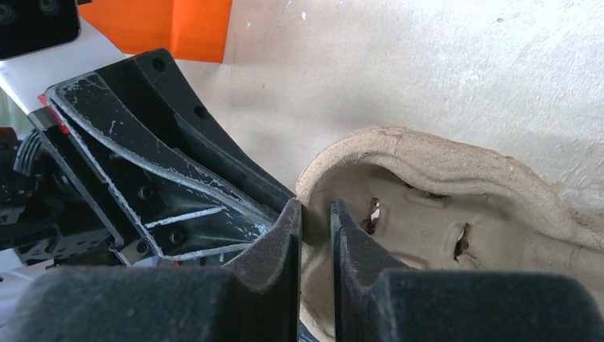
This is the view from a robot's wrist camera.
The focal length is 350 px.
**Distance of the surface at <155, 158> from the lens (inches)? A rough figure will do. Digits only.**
6

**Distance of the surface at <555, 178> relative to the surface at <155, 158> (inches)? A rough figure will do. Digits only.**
8

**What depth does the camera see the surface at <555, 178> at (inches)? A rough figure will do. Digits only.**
7

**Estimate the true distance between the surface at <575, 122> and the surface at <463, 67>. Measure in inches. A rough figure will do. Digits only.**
3

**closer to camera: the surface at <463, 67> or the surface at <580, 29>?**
surface at <580, 29>

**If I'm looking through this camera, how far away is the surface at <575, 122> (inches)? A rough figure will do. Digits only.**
7

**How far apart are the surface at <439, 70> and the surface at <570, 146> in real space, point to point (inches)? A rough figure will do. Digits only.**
3

